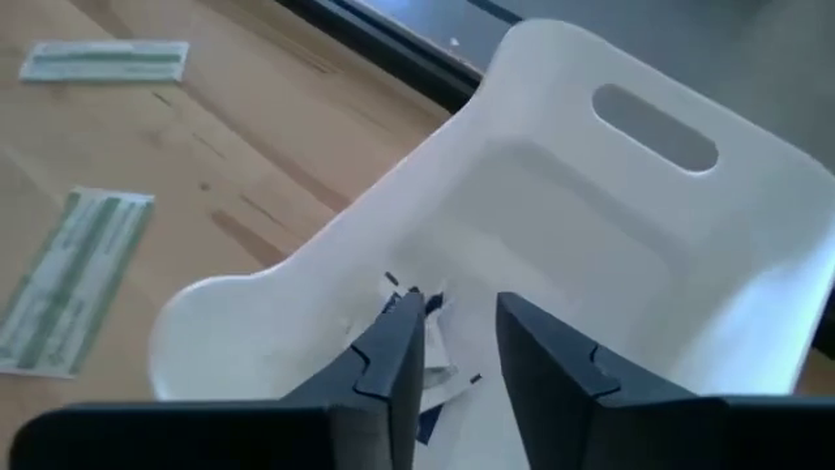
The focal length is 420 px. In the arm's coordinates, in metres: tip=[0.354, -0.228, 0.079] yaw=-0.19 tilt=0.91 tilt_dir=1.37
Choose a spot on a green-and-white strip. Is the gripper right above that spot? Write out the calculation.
Green-and-white strip: at (59, 302)
Spot straight below the gripper: (447, 377)
Offset right in the image: about -0.171 m
Offset up in the image: about 0.028 m
Image right, in the arm's axes = (cos(yaw), sin(yaw)) = (cos(-0.19), sin(-0.19)) = (0.982, -0.189)
Image up, in the arm's axes = (-sin(yaw), cos(yaw)) = (0.189, 0.982)
Move = offset right * image right + offset up * image up = -0.171 * (0.982, -0.189) + 0.028 * (0.189, 0.982) = (-0.163, 0.060) m
New position = tip + move = (0.354, -0.228) + (-0.163, 0.060) = (0.191, -0.168) m
Length of the move = sqrt((-0.163)^2 + 0.060^2) = 0.174 m
Lined up (within 0.02 m)? 0.174 >= 0.02, so no
